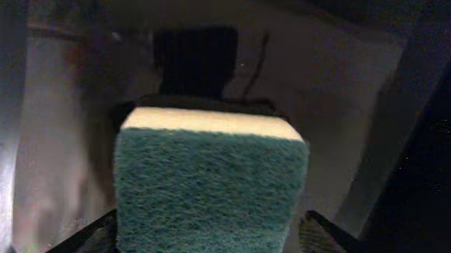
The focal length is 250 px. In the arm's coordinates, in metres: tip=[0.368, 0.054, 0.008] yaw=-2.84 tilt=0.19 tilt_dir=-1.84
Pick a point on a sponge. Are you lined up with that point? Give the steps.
Sponge: pixel (211, 173)
Going straight down, the gripper lands at: (211, 224)
Gap right in the picture ≈ -0.001 m
Gap up in the picture ≈ 0.027 m
Picture right, in the arm's axes = (cos(yaw), sin(yaw)) = (cos(-2.84), sin(-2.84)) = (-0.955, -0.297)
Picture up, in the arm's axes = (-sin(yaw), cos(yaw)) = (0.297, -0.955)
Move = gap right · picture right + gap up · picture up = -0.001 · (-0.955, -0.297) + 0.027 · (0.297, -0.955) = (0.009, -0.025) m
Goal = tip + move = (0.368, 0.054) + (0.009, -0.025) = (0.377, 0.029) m
Length of the move = √(0.009² + (-0.025)²) = 0.027 m
Lined up (within 0.02 m)? 0.027 ≥ 0.02, so no
